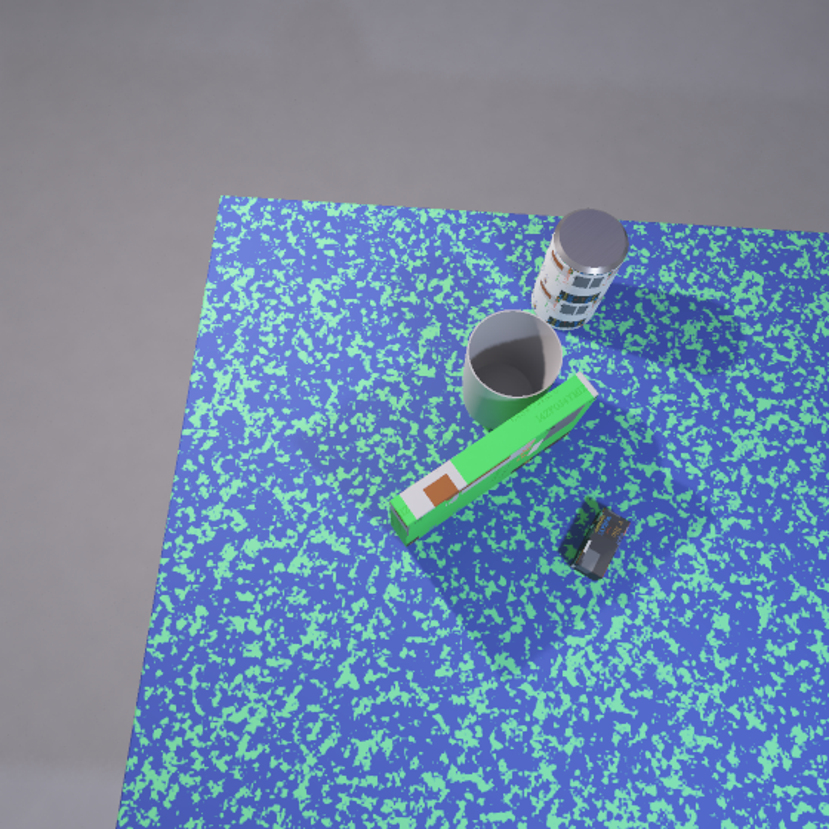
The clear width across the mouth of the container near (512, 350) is 7.8 cm.
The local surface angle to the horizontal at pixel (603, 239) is 0°.
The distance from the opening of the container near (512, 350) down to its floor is 10.5 cm.
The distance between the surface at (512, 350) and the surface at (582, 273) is 10.4 cm.
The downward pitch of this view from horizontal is 72°.
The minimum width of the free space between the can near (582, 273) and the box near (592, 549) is 18.6 cm.
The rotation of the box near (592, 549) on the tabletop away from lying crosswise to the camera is 59°.
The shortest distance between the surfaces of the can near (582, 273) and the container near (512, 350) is 5.1 cm.
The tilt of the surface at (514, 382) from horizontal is 0°.
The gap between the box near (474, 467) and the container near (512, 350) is 0.5 cm.
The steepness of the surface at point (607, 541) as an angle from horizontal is 0°.
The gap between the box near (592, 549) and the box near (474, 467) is 7.5 cm.
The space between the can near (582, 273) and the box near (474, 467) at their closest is 9.0 cm.
